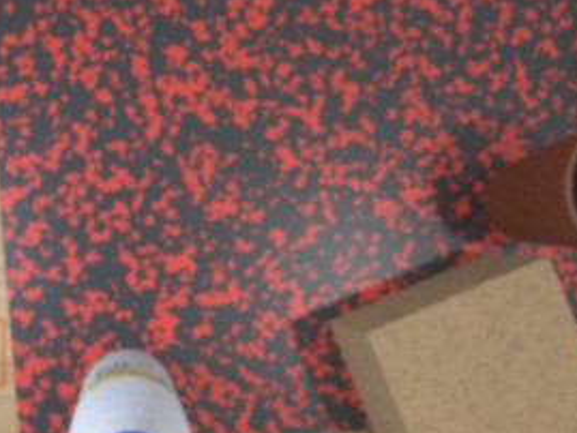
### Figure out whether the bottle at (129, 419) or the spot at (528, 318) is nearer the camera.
the bottle at (129, 419)

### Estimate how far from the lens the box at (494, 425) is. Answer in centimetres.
37.7cm

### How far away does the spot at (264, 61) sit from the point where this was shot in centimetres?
42.5cm

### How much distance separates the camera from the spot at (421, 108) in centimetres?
44.8cm

